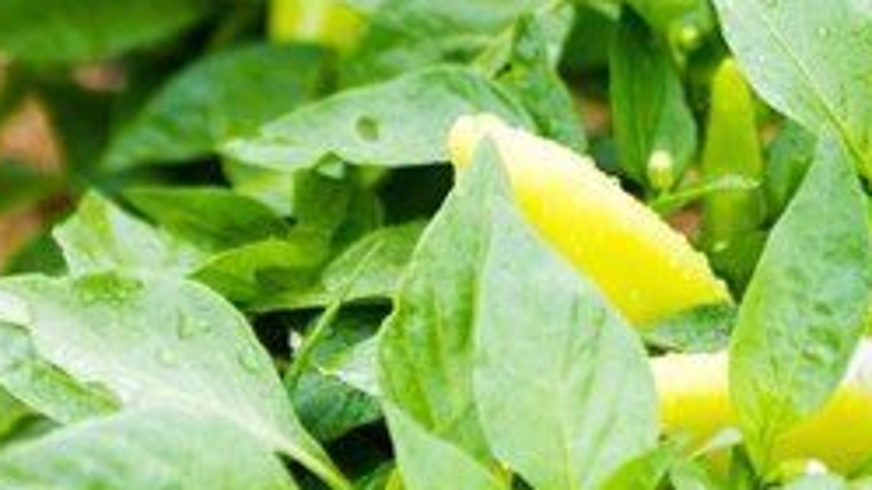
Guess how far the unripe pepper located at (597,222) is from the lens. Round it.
90 centimetres
